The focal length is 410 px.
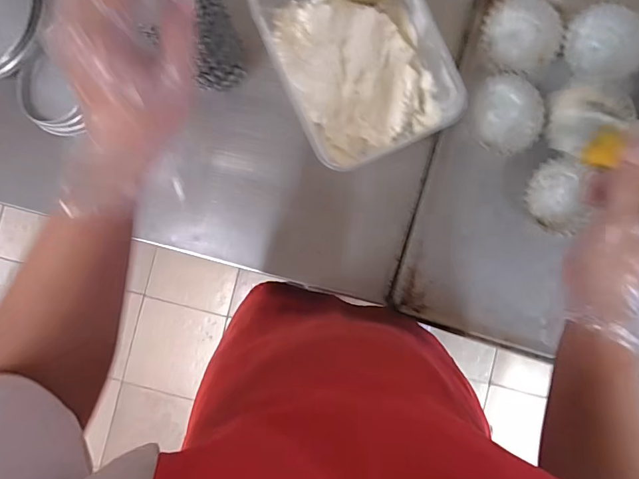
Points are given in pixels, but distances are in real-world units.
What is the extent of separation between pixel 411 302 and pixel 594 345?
9.10 inches

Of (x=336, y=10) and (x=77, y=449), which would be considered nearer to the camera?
(x=77, y=449)

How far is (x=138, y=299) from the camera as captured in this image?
4.926 ft

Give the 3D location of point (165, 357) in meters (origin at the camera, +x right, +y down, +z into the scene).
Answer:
(-0.531, 0.411, 1.492)

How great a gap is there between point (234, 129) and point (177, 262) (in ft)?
3.340

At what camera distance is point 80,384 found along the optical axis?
1.118 feet

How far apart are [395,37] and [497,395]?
1216 mm

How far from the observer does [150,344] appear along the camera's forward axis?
4.928 ft

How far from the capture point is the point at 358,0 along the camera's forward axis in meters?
0.550

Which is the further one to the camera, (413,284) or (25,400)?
(413,284)

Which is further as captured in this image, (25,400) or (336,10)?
(336,10)

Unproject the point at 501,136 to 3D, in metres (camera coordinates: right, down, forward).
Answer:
(0.242, -0.137, 0.531)

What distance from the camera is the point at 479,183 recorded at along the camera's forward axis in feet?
1.768

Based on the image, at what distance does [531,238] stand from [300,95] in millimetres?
342

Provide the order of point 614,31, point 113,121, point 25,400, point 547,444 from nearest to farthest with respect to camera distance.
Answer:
point 25,400
point 113,121
point 547,444
point 614,31

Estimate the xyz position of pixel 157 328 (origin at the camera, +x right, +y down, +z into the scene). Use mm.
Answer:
(-563, 313, 1504)

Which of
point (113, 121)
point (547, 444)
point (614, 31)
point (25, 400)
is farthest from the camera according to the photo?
point (614, 31)

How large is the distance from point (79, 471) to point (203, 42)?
426 mm

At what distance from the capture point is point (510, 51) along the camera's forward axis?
54.5 centimetres

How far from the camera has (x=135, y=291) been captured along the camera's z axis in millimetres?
1498

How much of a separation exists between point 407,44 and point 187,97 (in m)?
0.346

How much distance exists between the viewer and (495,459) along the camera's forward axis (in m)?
0.257

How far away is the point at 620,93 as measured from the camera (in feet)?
1.649
